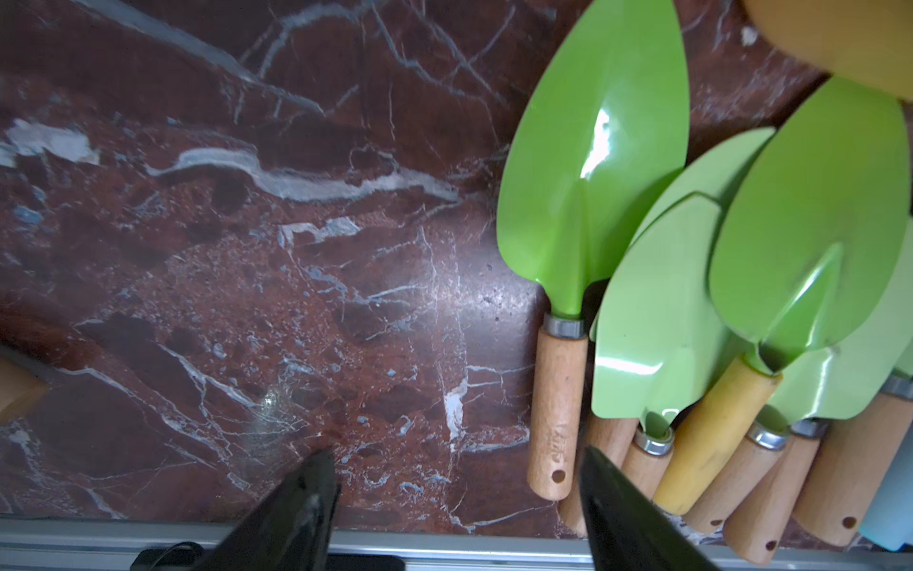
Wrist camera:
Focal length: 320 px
<question>How far are you from the yellow handle? Measure from the fingertips.</question>
<answer>5.6 in.</answer>
